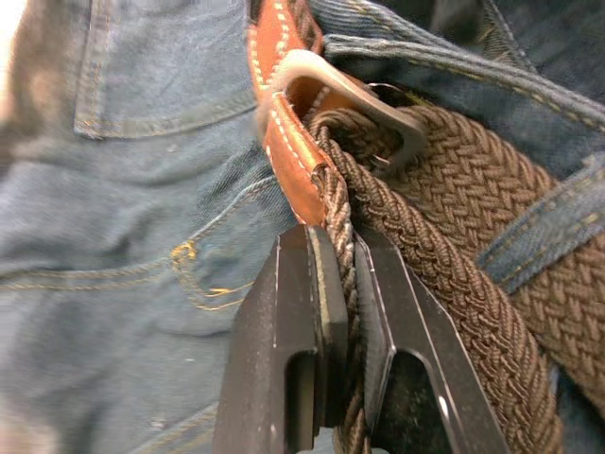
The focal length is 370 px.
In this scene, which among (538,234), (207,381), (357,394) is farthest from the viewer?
(207,381)

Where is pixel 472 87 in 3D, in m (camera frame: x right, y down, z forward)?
(0.043, -0.035, 0.094)

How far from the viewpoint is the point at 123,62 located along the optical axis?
21.8 centimetres

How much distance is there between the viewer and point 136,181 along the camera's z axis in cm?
19.2

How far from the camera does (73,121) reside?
0.202m

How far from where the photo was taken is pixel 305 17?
99mm

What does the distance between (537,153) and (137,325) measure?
16.6 centimetres

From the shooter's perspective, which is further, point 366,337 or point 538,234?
point 538,234

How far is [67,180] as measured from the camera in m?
0.189

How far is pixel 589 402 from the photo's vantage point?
80 mm

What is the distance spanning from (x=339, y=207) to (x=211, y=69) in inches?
6.55

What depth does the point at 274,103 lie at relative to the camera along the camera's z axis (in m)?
0.094

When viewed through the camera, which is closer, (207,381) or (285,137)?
(285,137)

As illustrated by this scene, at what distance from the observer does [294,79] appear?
0.094 metres

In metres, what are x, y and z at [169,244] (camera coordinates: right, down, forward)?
(-0.064, 0.009, 0.178)

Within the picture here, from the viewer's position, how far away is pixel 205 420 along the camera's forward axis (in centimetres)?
15.6

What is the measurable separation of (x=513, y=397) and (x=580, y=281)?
0.030 metres

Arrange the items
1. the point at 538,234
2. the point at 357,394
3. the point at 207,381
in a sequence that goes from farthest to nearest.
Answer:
1. the point at 207,381
2. the point at 538,234
3. the point at 357,394

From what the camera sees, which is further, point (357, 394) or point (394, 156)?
point (394, 156)

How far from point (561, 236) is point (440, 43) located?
54 millimetres

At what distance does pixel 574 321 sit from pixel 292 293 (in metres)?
0.063

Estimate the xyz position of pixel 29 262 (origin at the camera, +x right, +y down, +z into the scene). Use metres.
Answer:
(-0.126, 0.017, 0.169)

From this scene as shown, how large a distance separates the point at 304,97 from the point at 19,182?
0.167 meters
